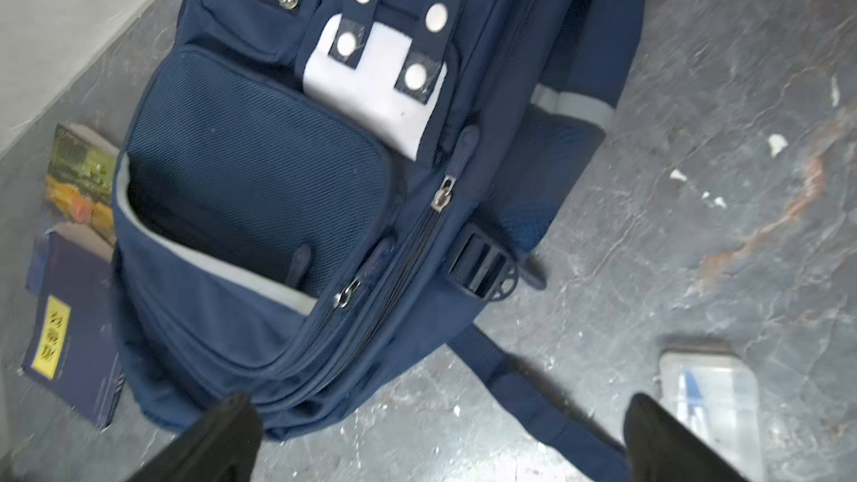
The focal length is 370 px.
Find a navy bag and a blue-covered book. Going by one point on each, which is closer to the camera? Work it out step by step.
Navy bag: pixel (372, 119), depth ≈ 23.5 cm
Blue-covered book: pixel (71, 355), depth ≈ 42.5 cm
Comparison: 23.5 < 42.5
Closer to the camera: navy bag
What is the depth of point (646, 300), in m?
0.220
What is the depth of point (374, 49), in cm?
23.9
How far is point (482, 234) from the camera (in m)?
0.206
